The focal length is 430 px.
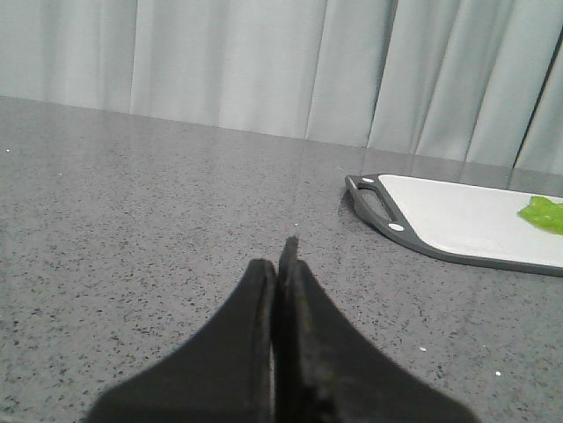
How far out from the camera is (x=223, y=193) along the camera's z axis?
47.2 centimetres

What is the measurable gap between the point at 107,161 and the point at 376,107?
0.466m

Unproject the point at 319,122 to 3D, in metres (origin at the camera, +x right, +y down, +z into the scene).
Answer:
(0.068, -0.126, 0.778)

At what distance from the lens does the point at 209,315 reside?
0.885 feet

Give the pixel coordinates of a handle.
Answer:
(375, 201)

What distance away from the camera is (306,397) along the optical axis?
0.216 feet

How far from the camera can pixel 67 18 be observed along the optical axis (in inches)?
27.85

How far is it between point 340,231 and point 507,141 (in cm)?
53.6

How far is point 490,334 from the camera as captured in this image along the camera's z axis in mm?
293

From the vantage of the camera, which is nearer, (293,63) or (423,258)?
(423,258)

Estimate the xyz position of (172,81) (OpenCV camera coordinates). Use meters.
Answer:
(-0.189, -0.191, 0.750)

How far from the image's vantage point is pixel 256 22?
28.23 inches

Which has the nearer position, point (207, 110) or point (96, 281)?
point (96, 281)

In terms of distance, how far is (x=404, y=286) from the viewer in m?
0.337

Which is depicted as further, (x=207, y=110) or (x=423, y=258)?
(x=207, y=110)

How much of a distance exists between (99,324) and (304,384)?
0.217 metres

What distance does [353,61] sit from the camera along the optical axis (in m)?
0.740

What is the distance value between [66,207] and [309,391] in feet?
1.236
